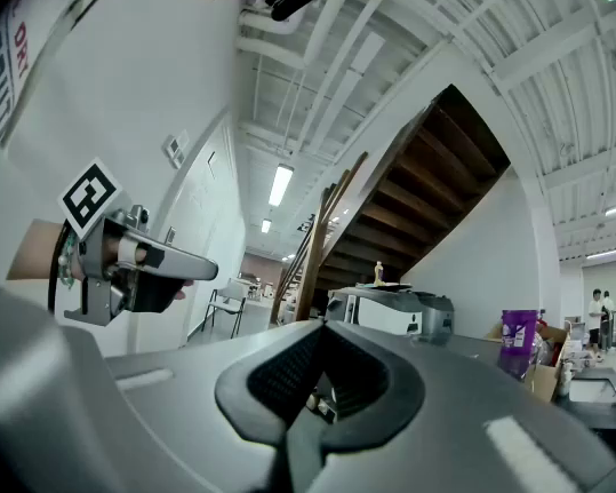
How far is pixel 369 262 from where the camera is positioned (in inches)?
88.78

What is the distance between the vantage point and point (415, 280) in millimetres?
2006

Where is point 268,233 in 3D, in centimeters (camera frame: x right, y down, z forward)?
(-94.4, -29.1, 403.5)

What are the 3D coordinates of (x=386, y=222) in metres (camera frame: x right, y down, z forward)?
(0.793, -0.239, 1.613)

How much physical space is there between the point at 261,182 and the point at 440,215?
110.78 inches

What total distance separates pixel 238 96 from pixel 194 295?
2.042 meters

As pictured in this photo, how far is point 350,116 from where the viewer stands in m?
1.390

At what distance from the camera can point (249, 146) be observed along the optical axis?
1.750m

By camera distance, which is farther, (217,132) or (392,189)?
(392,189)

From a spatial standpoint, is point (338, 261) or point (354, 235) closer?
point (354, 235)

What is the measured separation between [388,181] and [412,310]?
43.54 inches

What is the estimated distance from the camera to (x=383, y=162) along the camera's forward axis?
1.285 metres

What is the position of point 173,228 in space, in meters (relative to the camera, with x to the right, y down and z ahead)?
(-0.945, -0.114, 1.058)

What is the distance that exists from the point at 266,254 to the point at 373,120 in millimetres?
3406

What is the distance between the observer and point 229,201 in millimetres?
2275

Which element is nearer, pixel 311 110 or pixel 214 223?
pixel 311 110

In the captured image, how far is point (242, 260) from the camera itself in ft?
12.519

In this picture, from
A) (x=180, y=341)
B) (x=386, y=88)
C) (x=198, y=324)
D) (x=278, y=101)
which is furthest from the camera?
(x=198, y=324)

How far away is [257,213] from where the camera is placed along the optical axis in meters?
3.897

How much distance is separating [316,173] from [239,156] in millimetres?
1086

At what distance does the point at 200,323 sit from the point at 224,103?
8.877 feet

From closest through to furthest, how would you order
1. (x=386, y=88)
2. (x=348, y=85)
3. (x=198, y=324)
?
(x=348, y=85) < (x=386, y=88) < (x=198, y=324)

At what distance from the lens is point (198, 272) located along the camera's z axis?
0.498ft
